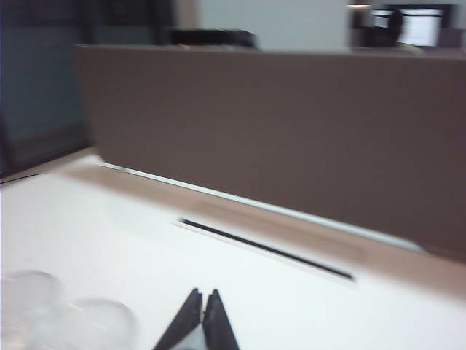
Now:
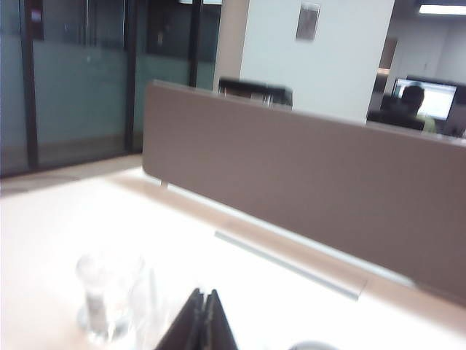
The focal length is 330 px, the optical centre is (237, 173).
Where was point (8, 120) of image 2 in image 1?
out of view
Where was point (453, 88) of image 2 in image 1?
[439, 12]
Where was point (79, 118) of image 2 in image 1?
[47, 107]
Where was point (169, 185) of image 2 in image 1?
[127, 169]
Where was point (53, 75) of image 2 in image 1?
[7, 65]
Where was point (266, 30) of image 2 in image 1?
out of view
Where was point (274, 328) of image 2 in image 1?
[249, 340]
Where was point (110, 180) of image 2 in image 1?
[60, 175]
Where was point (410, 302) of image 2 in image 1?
[417, 272]
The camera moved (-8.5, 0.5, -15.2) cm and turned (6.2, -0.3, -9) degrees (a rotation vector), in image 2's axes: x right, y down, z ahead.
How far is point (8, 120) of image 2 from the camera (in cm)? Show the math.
In image 1: out of view, so can't triangulate
Estimated depth ≈ 271.7 cm
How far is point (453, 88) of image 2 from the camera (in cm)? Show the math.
In image 1: (439, 12)
Lens distortion: small
With the camera's turn undone = (439, 12) rotated by (-6.2, 0.3, 9) degrees = (452, 85)
Disparity in y = 85 - 88 = -3 px, too small to triangulate
Estimated depth ≈ 372.9 cm
